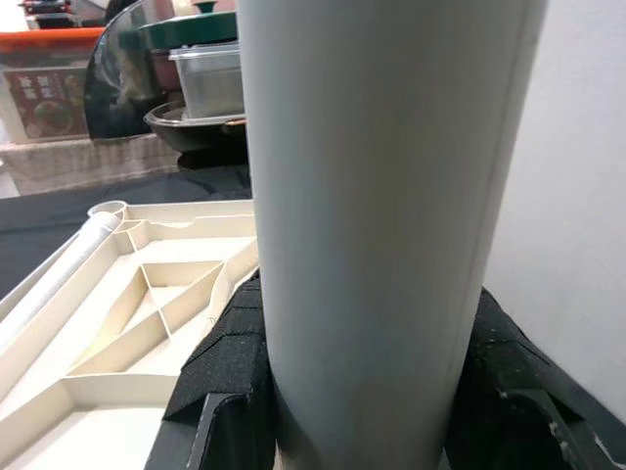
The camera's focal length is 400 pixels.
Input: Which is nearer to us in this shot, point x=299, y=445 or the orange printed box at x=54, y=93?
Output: I'd say point x=299, y=445.
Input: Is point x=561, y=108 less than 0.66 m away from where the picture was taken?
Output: yes
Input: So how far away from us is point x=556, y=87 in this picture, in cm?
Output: Looks like 27 cm.
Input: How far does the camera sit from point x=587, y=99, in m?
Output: Depth: 0.25 m.
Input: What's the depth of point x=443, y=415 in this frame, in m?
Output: Roughly 0.07 m.
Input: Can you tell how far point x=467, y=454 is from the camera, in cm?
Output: I'd estimate 7 cm.
